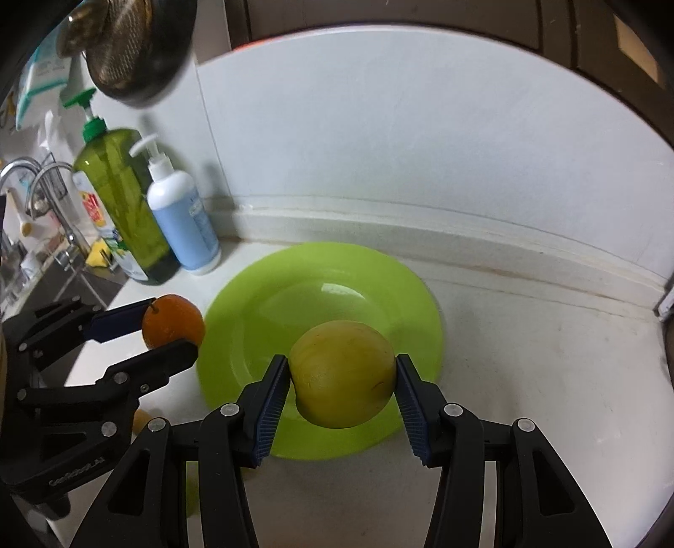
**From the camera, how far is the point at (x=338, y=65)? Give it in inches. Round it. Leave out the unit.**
7

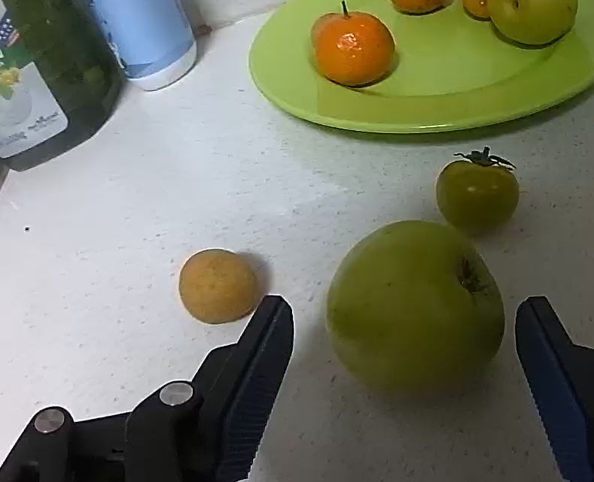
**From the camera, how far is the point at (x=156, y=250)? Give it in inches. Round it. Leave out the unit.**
8

